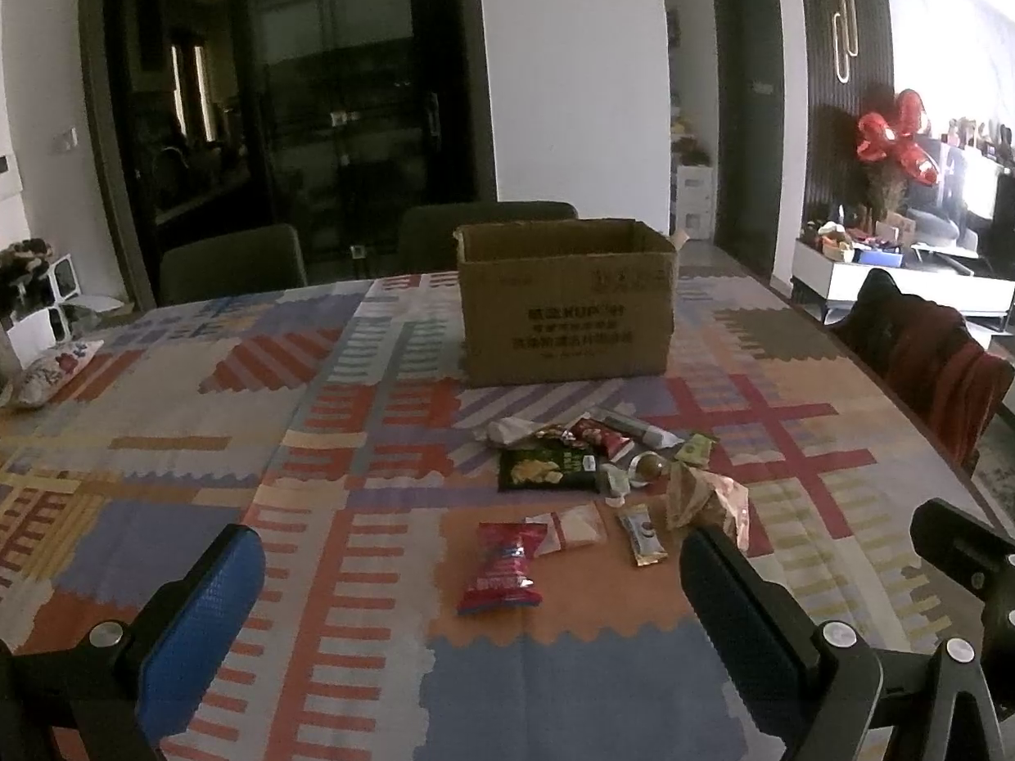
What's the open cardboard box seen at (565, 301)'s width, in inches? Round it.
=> 9 inches
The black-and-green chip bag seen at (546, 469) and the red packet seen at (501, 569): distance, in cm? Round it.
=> 13 centimetres
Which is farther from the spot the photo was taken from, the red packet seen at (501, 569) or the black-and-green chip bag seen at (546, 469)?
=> The black-and-green chip bag
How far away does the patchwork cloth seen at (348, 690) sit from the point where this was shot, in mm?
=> 275 millimetres
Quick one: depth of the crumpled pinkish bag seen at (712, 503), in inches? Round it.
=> 14 inches
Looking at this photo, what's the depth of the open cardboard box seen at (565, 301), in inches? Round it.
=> 20 inches
